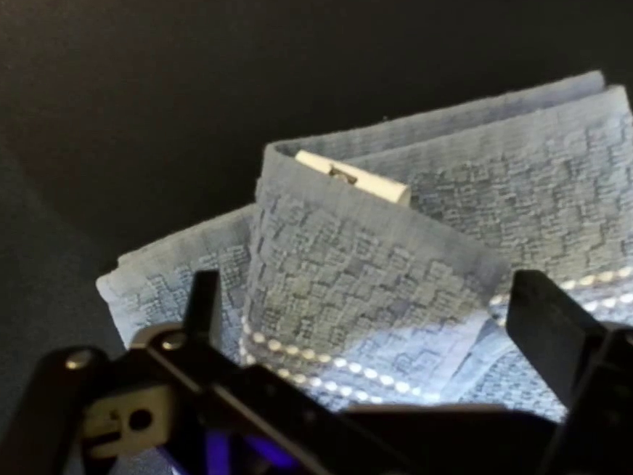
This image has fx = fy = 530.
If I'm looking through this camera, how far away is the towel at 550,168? About 0.172 meters.
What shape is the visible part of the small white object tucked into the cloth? It looks like a narrow, straight strip.
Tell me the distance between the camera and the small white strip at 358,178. About 0.164 meters.
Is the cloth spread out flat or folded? The cloth is folded over on itself.
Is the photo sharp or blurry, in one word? Blurry
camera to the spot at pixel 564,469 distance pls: About 0.076 meters.
